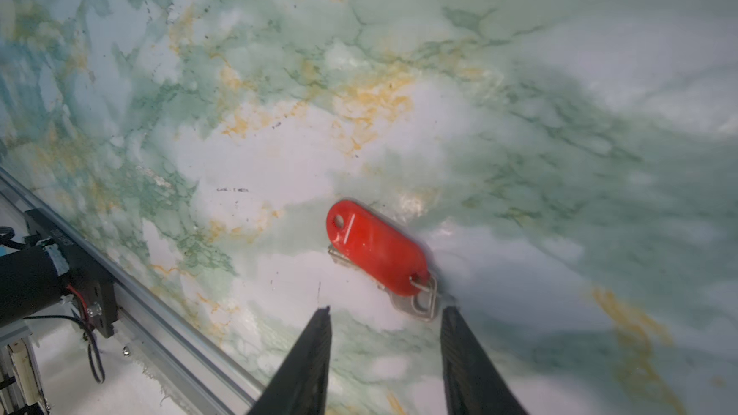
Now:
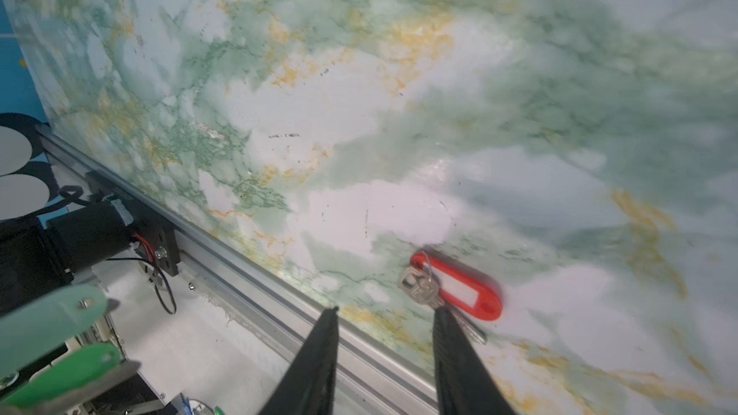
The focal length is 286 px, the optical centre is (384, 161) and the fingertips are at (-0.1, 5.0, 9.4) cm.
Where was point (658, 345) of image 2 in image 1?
out of view
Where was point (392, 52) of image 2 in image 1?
[348, 109]
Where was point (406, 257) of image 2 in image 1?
[362, 342]
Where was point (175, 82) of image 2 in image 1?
[124, 122]
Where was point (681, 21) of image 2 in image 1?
[663, 101]
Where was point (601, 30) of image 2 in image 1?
[572, 105]
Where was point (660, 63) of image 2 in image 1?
[640, 146]
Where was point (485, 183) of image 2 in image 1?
[448, 265]
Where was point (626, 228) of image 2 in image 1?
[612, 335]
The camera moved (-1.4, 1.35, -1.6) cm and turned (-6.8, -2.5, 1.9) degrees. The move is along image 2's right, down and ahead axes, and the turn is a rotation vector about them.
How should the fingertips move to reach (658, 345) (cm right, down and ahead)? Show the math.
Same point in image 1: out of view, so can't triangulate
Depth ~ 10.8 cm
Right of the camera ~ 10.4 cm
Down from the camera ~ 6.6 cm
Offset = (right, down, depth) - fingertips = (10.4, 6.6, 10.8) - (-0.1, 5.0, 9.4) = (10.5, 1.6, 1.4) cm
If I closed now, would that point be between the fingertips? no
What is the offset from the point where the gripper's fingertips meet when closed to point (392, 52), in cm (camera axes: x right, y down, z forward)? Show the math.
Same point in image 1: (348, 109)
Lens distortion: small
Corrected for the turn = (348, 109) rotated by (6.8, 2.5, -1.9) degrees = (357, 74)
Disparity in x = 357 - 392 = -35 px
Pixels from centre = 357 - 384 = -27 px
Depth = (focal length * move right - pixels from centre * move ahead) / disparity = (286 * (-1.4) - (-27) * (-1.6)) / (-35) = (-400.4 - 43.2) / (-35) = -443.6 / (-35) = 12.7 cm
Right of the camera ~ 0.4 cm
Down from the camera ~ -4.6 cm
Offset = (right, down, depth) - fingertips = (0.4, -4.6, 12.7) - (-0.1, 5.0, 9.4) = (0.5, -9.6, 3.3) cm
If I closed now, would that point be between the fingertips? no
